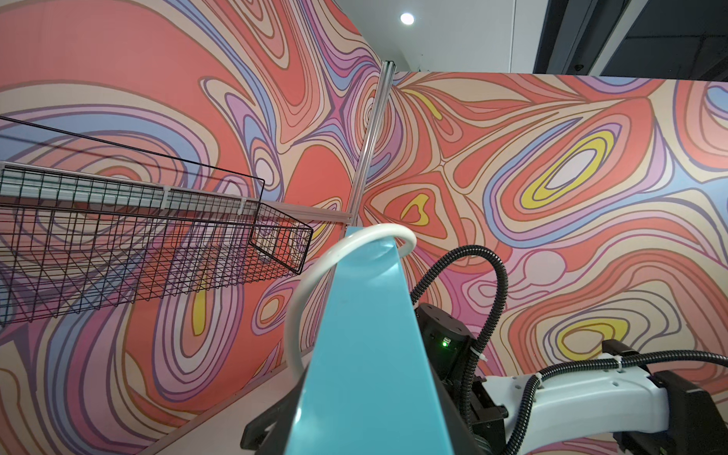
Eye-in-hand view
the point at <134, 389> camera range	47.5 cm
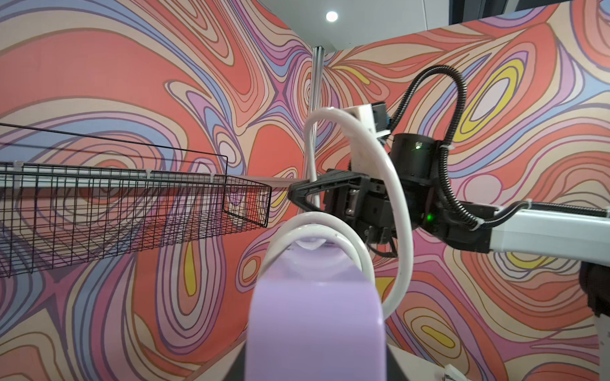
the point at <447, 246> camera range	67.3 cm
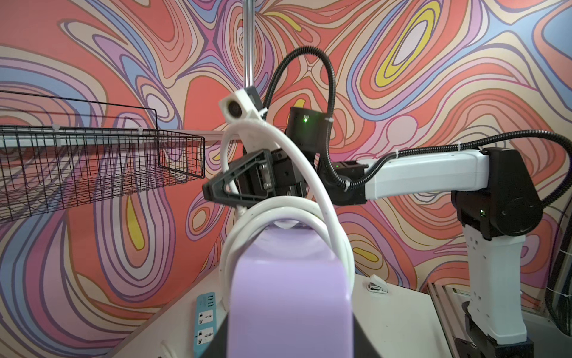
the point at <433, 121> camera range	61.3 cm
